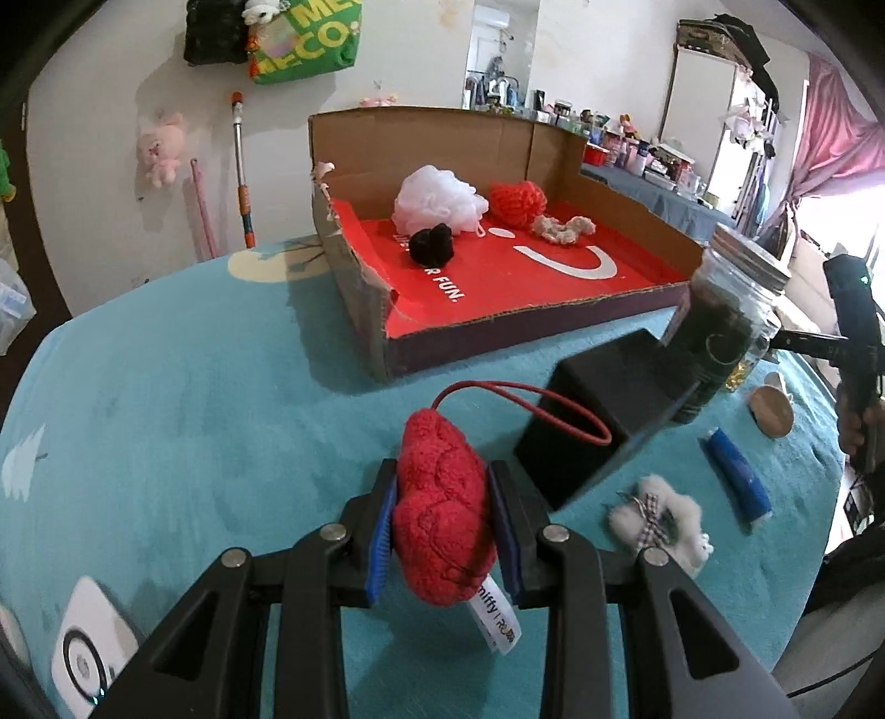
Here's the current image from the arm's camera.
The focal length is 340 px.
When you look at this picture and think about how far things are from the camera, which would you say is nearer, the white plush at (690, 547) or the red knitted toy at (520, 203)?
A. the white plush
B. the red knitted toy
A

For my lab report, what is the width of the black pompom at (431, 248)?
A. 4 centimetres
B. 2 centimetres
A

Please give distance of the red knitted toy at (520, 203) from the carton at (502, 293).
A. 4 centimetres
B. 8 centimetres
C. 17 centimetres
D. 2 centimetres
C

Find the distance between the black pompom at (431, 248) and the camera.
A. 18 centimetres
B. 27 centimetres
B

